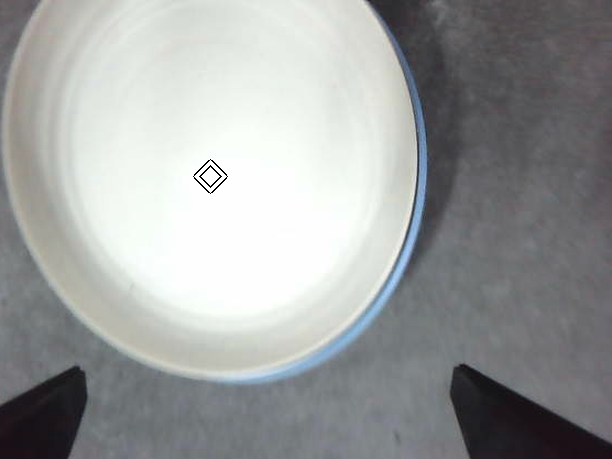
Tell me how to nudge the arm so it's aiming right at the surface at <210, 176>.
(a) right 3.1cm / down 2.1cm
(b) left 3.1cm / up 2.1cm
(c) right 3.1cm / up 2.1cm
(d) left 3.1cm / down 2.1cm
(b)
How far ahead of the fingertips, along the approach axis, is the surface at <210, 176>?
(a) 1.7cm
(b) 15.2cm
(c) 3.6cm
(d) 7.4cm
(b)
